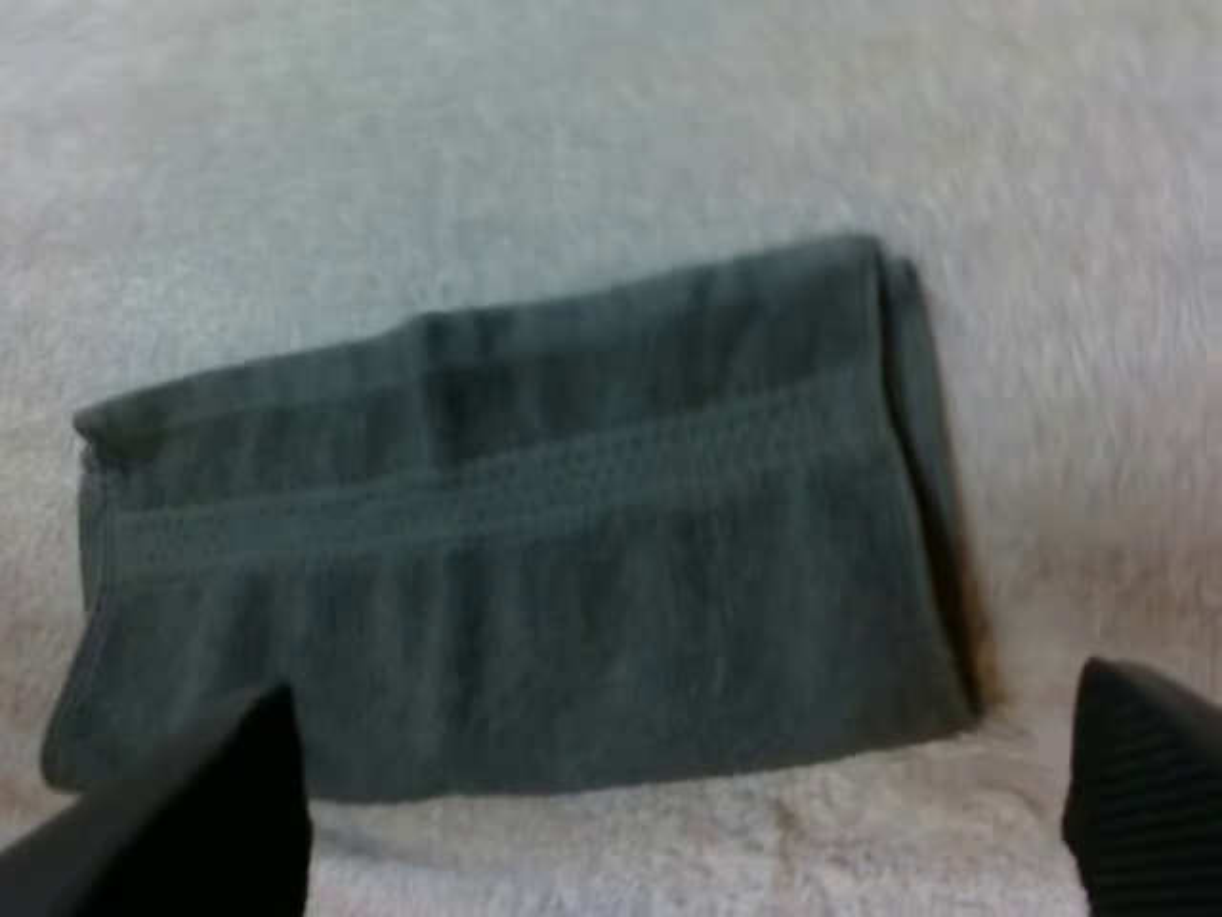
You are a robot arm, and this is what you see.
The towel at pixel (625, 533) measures 15 cm across.
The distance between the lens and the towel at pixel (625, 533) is 33 cm.
